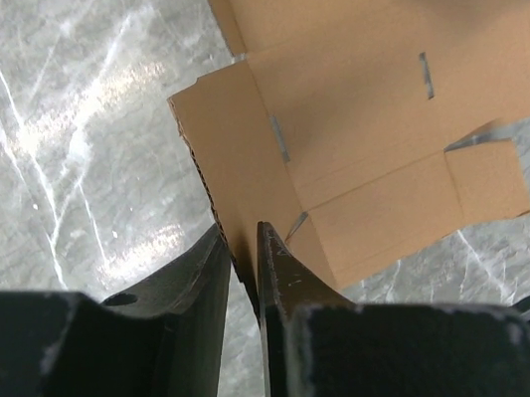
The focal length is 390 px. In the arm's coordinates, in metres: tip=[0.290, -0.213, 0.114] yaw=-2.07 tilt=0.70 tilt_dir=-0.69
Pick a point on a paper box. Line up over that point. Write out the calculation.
Paper box: pixel (360, 91)
Where the gripper would land: (226, 179)
Gap right in the picture: about 0.083 m
Gap up in the picture: about 0.056 m
Picture right, in the arm's axes = (cos(yaw), sin(yaw)) = (cos(-2.07), sin(-2.07)) = (-0.479, -0.878)
Picture up, in the arm's axes = (-sin(yaw), cos(yaw)) = (0.878, -0.479)
Move = gap right * picture right + gap up * picture up = 0.083 * (-0.479, -0.878) + 0.056 * (0.878, -0.479) = (0.009, -0.100) m
Goal = tip + move = (0.290, -0.213) + (0.009, -0.100) = (0.299, -0.313) m
Length of the move = sqrt(0.009^2 + (-0.100)^2) = 0.100 m
Already lined up (within 0.02 m)? 0.100 >= 0.02, so no
